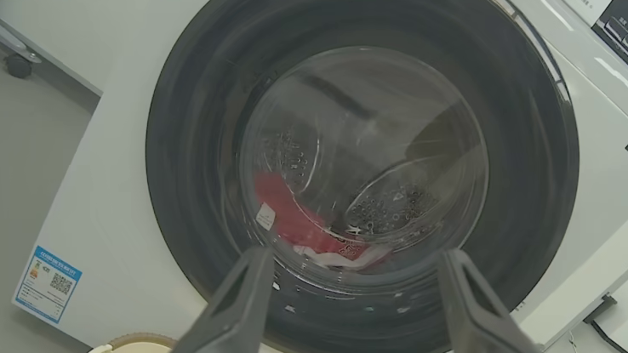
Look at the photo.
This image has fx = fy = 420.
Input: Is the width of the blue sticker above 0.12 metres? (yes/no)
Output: No
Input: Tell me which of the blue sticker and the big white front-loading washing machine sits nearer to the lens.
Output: The big white front-loading washing machine
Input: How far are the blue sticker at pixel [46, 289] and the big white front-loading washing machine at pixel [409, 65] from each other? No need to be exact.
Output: Approximately 0.50 metres
